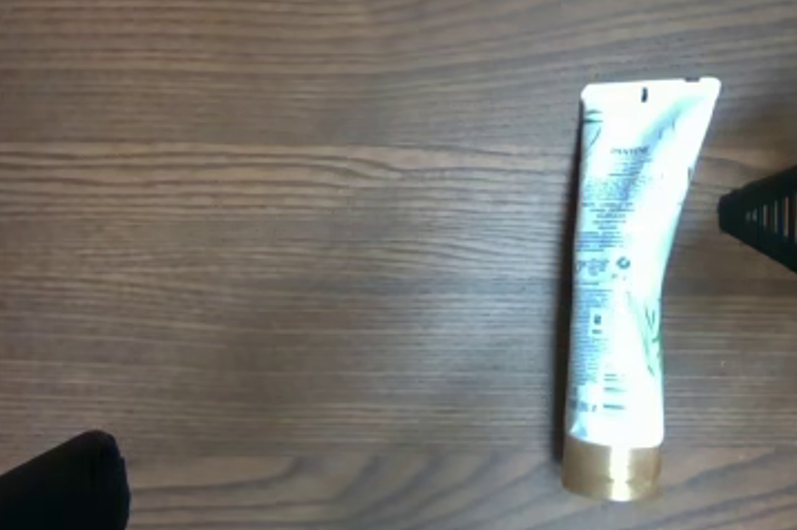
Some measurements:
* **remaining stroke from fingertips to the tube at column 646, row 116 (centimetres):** 28.7
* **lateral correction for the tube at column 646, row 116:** right
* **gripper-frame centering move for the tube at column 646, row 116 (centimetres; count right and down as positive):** 7.9, 4.5
